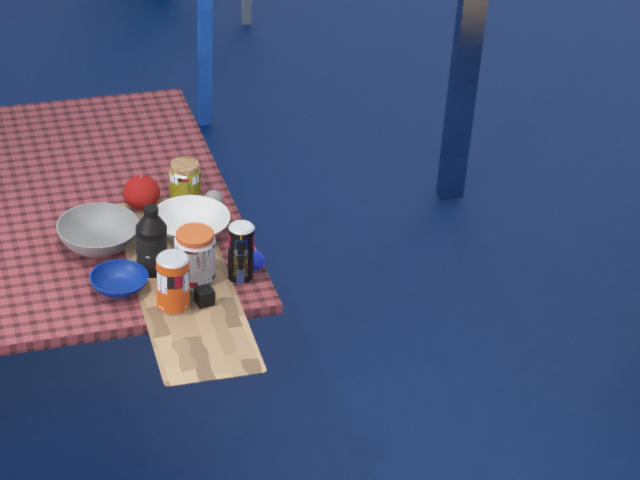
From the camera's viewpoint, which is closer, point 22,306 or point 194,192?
point 22,306

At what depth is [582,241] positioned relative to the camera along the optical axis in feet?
14.030

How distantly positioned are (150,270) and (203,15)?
1754 mm

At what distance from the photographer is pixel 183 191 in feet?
10.322

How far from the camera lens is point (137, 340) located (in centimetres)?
377.3

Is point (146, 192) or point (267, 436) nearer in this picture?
point (146, 192)

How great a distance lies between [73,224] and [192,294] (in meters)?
0.349

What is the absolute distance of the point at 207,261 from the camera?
290.0cm

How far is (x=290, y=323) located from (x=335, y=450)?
0.516m

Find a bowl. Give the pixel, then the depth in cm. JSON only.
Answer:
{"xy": [118, 278], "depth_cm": 293.6}

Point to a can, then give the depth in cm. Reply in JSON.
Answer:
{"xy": [172, 281], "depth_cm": 279.9}

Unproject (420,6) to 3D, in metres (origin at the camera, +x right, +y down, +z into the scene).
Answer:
(0.401, -0.932, 5.612)

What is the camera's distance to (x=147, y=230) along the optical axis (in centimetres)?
288.9

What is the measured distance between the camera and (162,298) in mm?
2830

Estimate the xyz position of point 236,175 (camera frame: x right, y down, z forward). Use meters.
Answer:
(-0.267, -0.206, 4.489)

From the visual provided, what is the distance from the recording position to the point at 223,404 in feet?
11.736

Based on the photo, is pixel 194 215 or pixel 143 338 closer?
pixel 194 215

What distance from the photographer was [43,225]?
10.150 feet

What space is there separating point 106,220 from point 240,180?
140.9 centimetres
